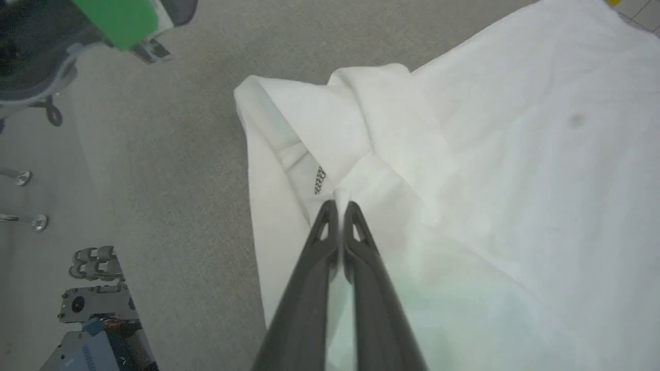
Estimate the camera's range to the spot at (423, 24).
A) 90 mm
B) 130 mm
C) 190 mm
C) 190 mm
Along the viewing direction, how far away is the spot at (580, 86)?
A) 43 mm
B) 85 mm
C) 169 mm
D) 22 mm
C) 169 mm
How far away from the viewer does the spot at (519, 246) sit?
A) 81 mm
B) 285 mm
C) 43 mm
D) 152 mm
D) 152 mm
depth check: the spot at (327, 29) beyond the spot at (448, 187)?
A) No
B) Yes
B) Yes
The spot at (327, 29) to the spot at (519, 246), how far?
A) 99 mm
B) 210 mm
B) 210 mm
Roughly how far is the spot at (423, 24) from the spot at (448, 187) in the actual scene?
A) 128 mm
B) 88 mm
C) 60 mm
D) 187 mm
A) 128 mm
What's the range from the camera to the spot at (559, 81)?
A) 368 mm
B) 251 mm
C) 537 mm
D) 172 mm
D) 172 mm
How far is the spot at (545, 54) from me, looking through this camera?
A) 85 mm
B) 175 mm
B) 175 mm
